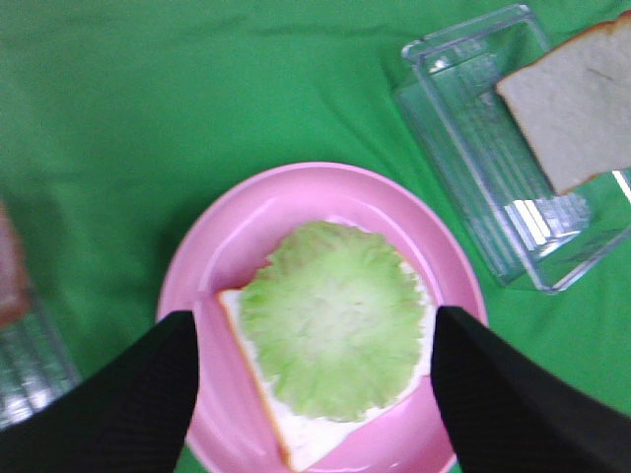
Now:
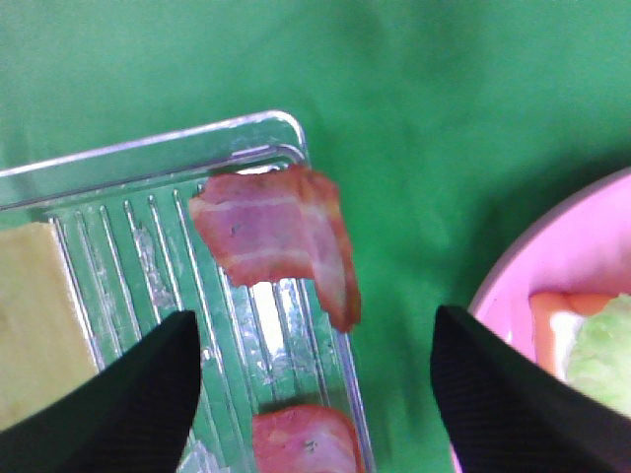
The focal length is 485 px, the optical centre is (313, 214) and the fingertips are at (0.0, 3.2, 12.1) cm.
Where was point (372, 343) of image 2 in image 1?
[94, 352]
